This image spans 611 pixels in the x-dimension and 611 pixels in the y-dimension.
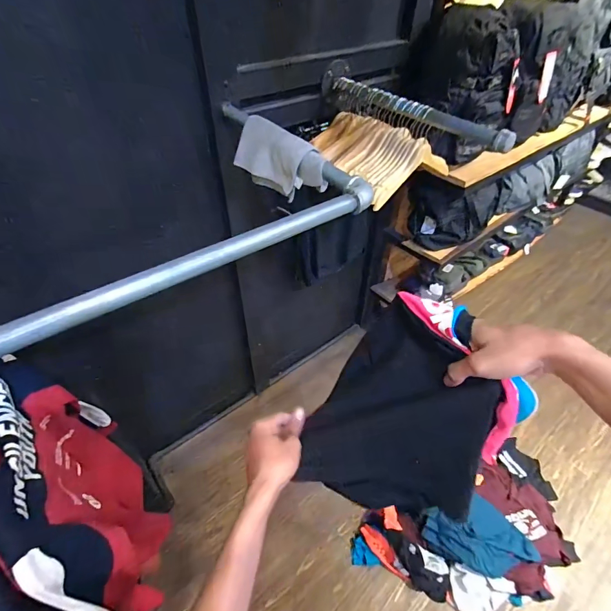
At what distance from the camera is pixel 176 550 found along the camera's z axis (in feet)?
4.300

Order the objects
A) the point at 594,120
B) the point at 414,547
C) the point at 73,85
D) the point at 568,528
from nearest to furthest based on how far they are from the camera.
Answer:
the point at 73,85 → the point at 414,547 → the point at 568,528 → the point at 594,120

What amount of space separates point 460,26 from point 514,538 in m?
1.512

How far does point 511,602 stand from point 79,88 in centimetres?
176.2

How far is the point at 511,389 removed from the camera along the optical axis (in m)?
0.379

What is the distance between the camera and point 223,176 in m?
0.908

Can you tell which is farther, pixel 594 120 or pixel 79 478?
pixel 594 120

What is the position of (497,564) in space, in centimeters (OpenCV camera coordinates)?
(60.1, 80.9, 114.3)

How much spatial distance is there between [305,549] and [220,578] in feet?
3.544

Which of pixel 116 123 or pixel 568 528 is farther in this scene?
pixel 568 528

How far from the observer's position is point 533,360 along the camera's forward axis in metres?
0.335

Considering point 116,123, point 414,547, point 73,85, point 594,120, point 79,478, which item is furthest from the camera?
point 594,120

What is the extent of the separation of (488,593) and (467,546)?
15.7cm

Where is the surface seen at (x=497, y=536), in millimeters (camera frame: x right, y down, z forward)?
(611, 734, 1161)

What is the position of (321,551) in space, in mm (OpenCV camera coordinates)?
(54, 845, 1253)

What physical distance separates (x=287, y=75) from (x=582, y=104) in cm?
140.4

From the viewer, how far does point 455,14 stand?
98.6 centimetres

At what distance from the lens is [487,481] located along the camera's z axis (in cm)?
124.2

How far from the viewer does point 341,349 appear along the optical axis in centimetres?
176.1

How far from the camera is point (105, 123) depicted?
2.367 feet

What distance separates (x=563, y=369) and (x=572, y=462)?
4.709 ft

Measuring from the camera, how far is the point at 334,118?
100.5cm

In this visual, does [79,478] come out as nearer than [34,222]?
Yes
